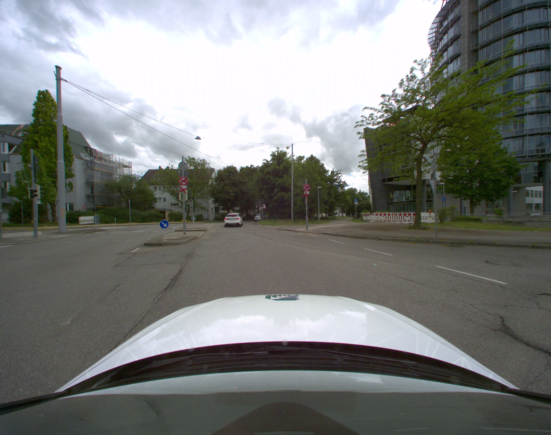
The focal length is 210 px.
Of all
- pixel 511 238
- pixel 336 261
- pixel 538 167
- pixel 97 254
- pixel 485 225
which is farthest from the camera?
pixel 538 167

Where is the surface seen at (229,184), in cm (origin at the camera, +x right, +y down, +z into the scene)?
(-1033, -644, 4234)

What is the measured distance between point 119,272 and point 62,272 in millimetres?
1628

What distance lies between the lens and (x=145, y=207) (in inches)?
1406

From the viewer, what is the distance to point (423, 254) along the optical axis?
7185mm

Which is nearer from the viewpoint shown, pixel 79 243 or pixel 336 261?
pixel 336 261

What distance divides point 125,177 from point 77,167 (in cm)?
618

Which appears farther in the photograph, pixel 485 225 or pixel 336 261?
pixel 485 225

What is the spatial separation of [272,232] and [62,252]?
11281 mm

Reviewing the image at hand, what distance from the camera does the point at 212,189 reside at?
131ft

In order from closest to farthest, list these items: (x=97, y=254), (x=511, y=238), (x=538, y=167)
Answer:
(x=97, y=254) < (x=511, y=238) < (x=538, y=167)

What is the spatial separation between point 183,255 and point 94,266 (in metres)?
2.46

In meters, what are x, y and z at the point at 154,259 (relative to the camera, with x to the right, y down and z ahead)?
(-4.21, 1.44, 6.95)

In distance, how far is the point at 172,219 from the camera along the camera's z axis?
39.8 metres

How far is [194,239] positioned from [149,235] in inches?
195

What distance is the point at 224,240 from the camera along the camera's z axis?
11.2m

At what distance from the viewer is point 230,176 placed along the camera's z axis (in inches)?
1668

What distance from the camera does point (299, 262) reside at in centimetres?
605

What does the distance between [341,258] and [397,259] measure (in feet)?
5.76

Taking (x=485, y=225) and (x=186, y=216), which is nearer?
(x=485, y=225)

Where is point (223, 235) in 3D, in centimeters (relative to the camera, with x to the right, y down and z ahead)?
(-373, 128, 1387)

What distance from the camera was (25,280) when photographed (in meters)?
4.77

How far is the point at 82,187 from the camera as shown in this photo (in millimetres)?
31993
